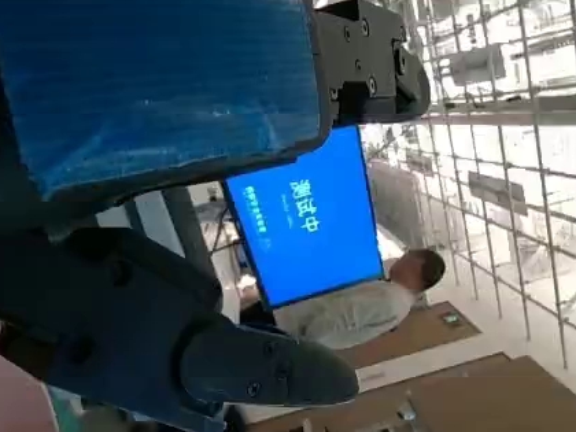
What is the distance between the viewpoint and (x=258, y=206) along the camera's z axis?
135.2 centimetres

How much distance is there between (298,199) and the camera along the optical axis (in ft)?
4.440

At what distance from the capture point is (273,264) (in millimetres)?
1430

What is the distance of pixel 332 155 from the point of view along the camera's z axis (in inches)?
51.64

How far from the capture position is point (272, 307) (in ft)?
4.894

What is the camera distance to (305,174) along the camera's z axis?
4.352 feet
